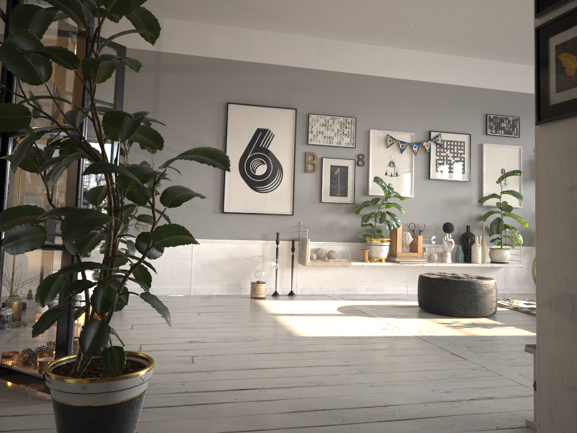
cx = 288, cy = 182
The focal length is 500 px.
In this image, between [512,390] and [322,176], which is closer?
[512,390]

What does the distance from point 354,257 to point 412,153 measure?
146 cm

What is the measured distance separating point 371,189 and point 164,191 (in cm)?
433

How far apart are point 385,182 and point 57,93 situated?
429cm

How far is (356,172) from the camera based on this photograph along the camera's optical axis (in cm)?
594

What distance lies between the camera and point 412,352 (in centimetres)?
320

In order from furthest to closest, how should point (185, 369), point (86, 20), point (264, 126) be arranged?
point (264, 126)
point (185, 369)
point (86, 20)

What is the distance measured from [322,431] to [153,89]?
4.29 m

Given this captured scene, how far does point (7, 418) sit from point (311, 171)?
13.7ft

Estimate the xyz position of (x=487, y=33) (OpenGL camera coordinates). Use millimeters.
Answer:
(2237, 1676, -5616)

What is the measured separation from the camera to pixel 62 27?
241 centimetres

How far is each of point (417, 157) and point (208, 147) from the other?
4871 millimetres

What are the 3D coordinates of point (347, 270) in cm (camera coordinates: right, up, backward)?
(69, -103, -582)

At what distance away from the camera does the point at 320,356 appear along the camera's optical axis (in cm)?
303

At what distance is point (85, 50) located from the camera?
2.29 meters

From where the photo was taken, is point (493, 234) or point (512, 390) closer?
point (512, 390)

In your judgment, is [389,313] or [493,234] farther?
[493,234]

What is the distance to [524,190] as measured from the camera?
21.4 feet

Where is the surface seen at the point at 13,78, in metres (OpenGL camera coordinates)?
(-1.41, 0.54, -2.56)

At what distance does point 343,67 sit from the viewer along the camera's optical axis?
236 inches

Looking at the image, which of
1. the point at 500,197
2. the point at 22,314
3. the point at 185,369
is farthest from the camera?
the point at 500,197

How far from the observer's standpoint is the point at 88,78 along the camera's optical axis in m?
1.78

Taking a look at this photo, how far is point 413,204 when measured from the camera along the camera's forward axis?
6.09m
